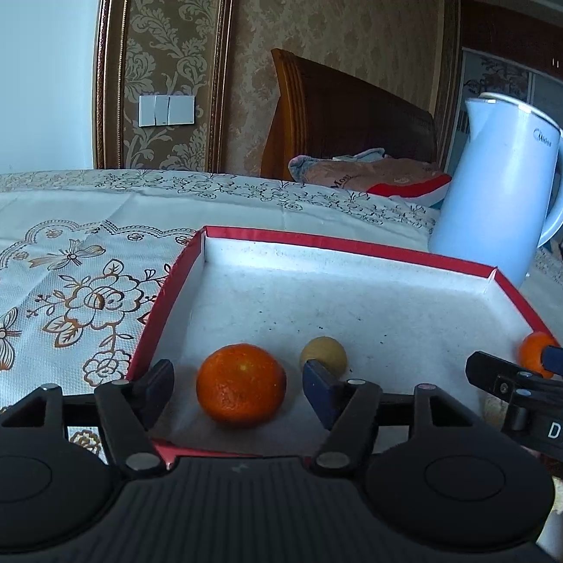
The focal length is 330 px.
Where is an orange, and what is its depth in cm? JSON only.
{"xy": [241, 385], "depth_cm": 14.1}
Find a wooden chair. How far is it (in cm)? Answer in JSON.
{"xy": [346, 116], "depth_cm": 118.7}
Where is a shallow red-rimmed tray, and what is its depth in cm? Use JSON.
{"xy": [351, 247], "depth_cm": 27.1}
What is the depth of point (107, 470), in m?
0.054
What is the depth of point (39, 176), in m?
0.513
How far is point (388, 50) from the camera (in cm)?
132.7
